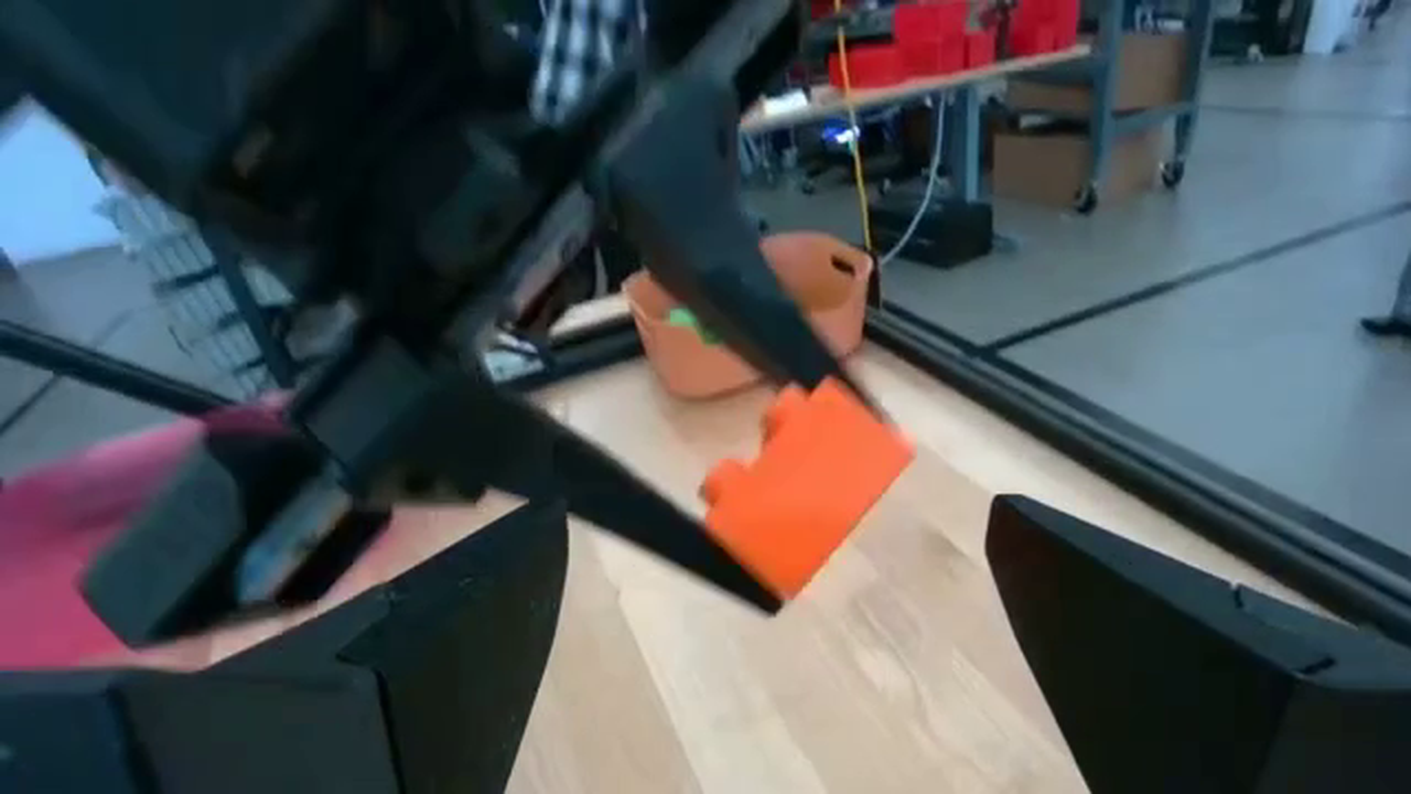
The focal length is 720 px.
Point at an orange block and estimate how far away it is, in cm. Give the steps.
Position in the image: (790, 499)
Opposite edges: (734, 556), (866, 405)
Size in the image = √((866 − 734)² + (556 − 405)²) = 201 px
Actual size ≈ 3.7 cm
Distance = focal length × actual size / size in the image = 720 × 3.7 / 201 = 13.3 cm
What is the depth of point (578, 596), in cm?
41.5
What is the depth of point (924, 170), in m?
3.55
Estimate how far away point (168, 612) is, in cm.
11.6
